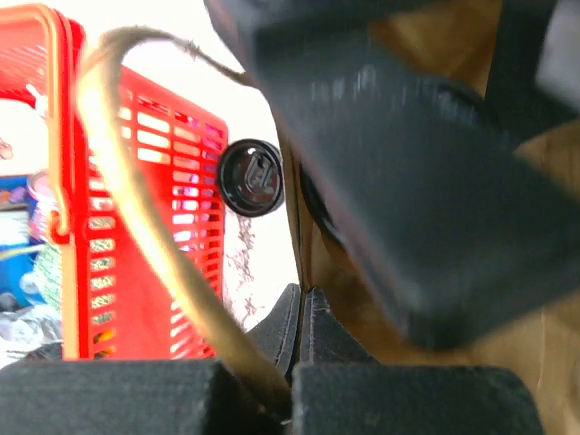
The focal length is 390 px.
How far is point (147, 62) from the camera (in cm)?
52.6
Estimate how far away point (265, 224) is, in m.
0.48
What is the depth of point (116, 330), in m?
0.34
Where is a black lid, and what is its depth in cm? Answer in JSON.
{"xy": [250, 169], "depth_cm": 46.0}
